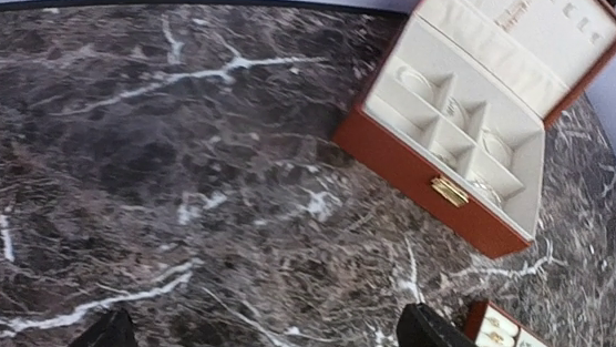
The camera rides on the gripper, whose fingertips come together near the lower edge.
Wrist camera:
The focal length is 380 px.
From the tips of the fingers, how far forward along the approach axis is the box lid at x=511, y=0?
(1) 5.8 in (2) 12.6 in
2

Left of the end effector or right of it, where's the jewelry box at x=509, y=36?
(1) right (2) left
1

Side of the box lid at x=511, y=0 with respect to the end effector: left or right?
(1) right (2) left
1

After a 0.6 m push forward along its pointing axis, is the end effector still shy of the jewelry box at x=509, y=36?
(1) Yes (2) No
2

